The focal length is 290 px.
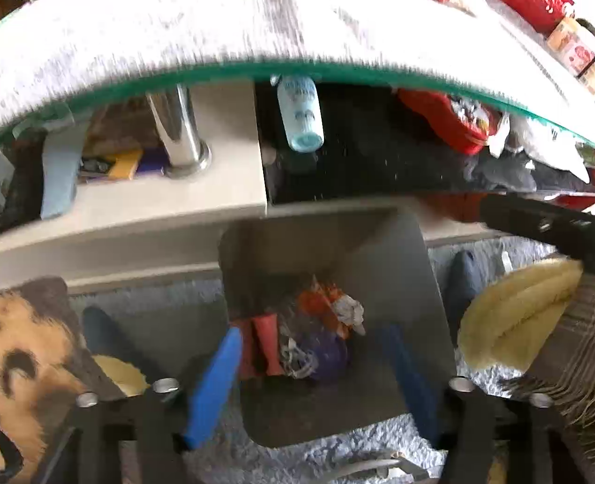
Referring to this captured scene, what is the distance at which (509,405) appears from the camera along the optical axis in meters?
0.060

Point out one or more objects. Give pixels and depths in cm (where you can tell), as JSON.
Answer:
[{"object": "grey trash bin", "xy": [409, 254], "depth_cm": 26.1}, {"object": "grey shaggy rug", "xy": [362, 446], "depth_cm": 38.0}, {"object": "glass-topped table", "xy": [222, 24]}]

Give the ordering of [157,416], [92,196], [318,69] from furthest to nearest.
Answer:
1. [92,196]
2. [318,69]
3. [157,416]

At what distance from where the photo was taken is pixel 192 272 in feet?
1.367

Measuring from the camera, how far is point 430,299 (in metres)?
0.246

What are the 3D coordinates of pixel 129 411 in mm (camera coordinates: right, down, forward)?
(-53, 51, 66)

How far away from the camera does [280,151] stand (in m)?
0.302

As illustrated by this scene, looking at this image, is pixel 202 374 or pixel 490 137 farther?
pixel 490 137

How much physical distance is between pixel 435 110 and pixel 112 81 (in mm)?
377

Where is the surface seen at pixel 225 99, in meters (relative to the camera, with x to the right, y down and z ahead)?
(-0.090, -0.174, 0.315)

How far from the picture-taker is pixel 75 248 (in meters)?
0.263

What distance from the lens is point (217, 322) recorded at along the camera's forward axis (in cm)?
43.3

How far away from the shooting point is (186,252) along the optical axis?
0.350 meters

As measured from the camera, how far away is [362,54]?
4.72 inches

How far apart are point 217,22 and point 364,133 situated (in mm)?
247

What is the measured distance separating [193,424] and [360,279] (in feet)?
0.653

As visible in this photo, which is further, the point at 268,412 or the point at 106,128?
the point at 106,128

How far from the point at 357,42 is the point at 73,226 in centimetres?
29.4
